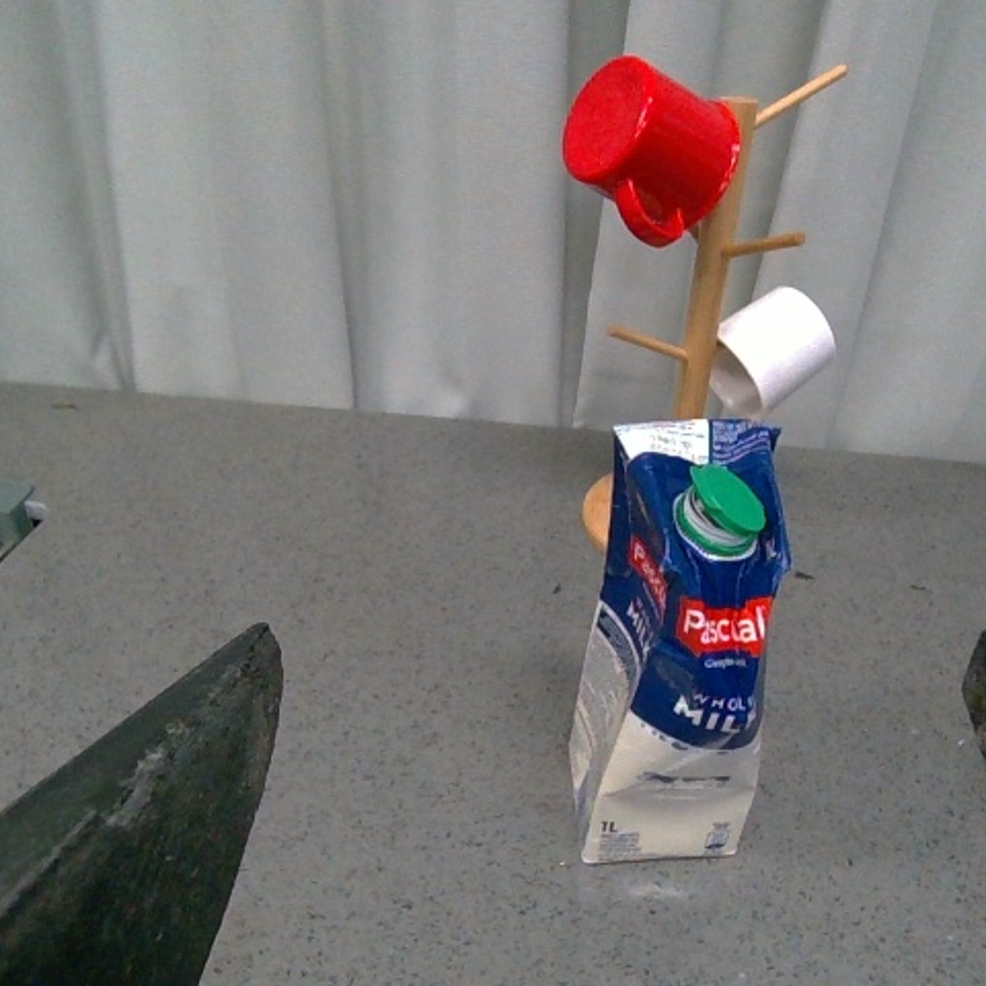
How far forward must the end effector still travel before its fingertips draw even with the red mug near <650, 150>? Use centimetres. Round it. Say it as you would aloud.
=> Thirty-six centimetres
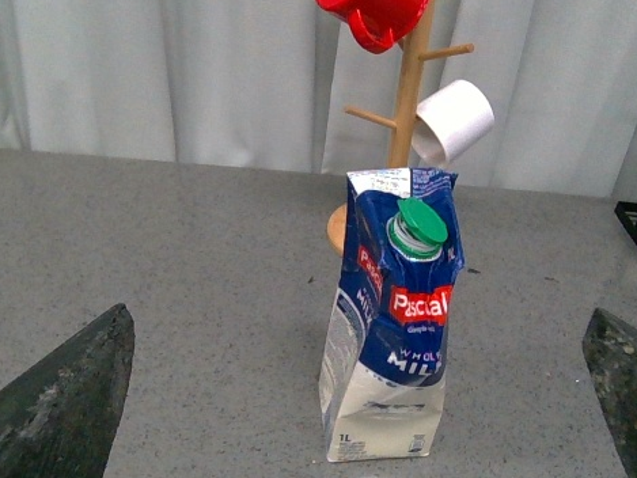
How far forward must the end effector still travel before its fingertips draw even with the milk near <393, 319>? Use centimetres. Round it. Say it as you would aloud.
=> Fifteen centimetres
